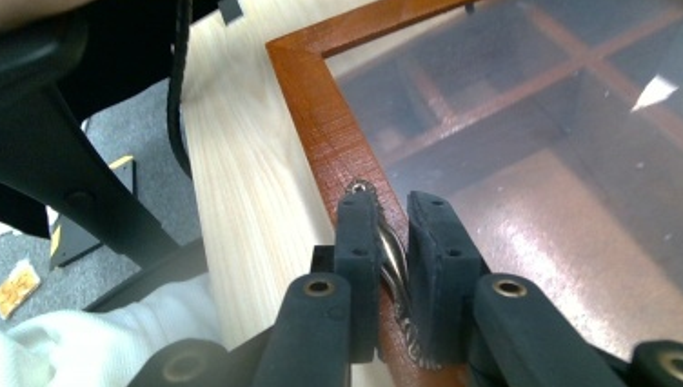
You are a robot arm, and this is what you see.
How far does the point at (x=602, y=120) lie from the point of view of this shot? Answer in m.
0.201 m
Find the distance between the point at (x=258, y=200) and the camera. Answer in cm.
26.8 cm
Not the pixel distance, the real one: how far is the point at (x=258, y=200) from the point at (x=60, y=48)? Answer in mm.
182 mm
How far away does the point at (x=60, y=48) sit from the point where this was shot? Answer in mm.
289 mm
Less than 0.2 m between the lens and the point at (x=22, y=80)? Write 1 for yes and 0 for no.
0
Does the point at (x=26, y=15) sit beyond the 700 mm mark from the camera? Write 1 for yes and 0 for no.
0
